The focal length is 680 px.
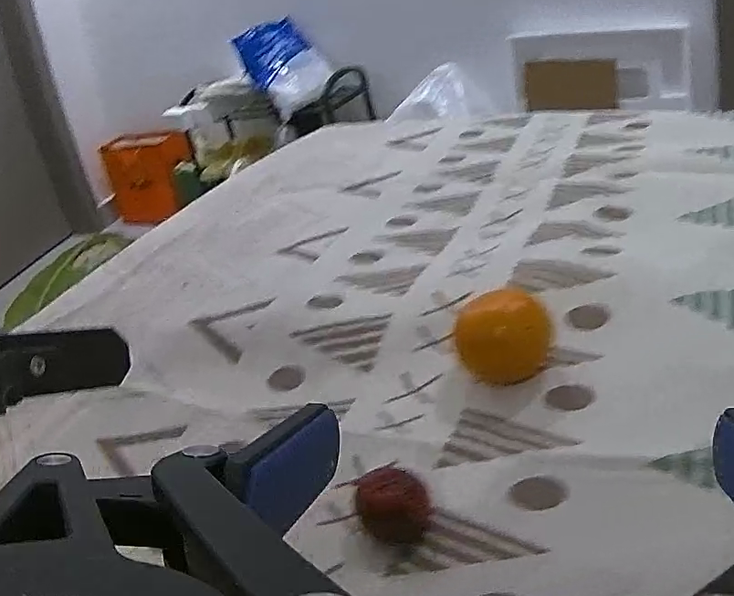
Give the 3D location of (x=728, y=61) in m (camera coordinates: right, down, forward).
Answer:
(0.851, -0.573, 1.403)

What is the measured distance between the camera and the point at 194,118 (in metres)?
2.055

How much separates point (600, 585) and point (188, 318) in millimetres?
255

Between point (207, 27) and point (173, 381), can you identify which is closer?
point (173, 381)

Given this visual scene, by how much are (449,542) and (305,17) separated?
1976 millimetres

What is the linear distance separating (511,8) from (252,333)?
1552 mm

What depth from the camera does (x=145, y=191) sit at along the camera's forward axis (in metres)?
2.539

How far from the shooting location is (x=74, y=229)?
279.2 cm

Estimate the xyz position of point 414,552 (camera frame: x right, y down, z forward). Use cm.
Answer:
(1.2, 8.1, 20.6)

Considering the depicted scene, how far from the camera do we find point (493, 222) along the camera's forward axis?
375mm

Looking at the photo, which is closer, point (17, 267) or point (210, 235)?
point (210, 235)

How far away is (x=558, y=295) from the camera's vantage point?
0.953 feet

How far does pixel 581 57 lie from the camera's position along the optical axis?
1558mm

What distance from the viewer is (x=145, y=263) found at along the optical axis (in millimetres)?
450

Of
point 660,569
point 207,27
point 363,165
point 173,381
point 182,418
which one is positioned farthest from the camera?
point 207,27

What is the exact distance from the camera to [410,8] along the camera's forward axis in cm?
176.3

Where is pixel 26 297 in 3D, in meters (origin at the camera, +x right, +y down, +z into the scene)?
(-1.309, 0.017, 2.371)

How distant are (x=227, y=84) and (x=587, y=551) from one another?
200.8 cm

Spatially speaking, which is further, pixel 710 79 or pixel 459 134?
pixel 710 79

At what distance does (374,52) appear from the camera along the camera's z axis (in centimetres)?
189.5

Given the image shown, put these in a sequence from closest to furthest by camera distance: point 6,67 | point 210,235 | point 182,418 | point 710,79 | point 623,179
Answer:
point 182,418 → point 623,179 → point 210,235 → point 710,79 → point 6,67

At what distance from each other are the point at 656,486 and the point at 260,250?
28.6cm

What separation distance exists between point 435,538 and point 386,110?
6.156 ft
